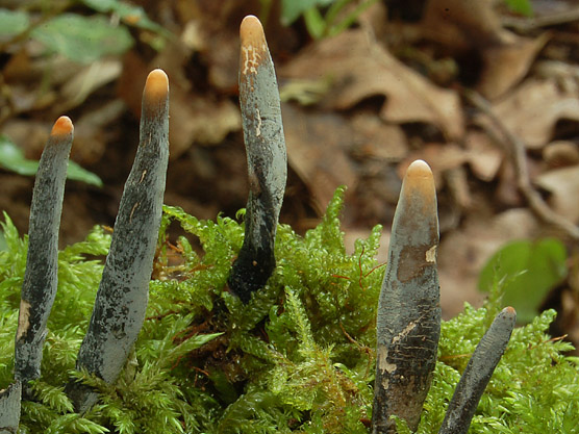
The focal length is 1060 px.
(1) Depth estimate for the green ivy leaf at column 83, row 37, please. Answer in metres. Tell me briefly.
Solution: Somewhere near 0.284 meters.
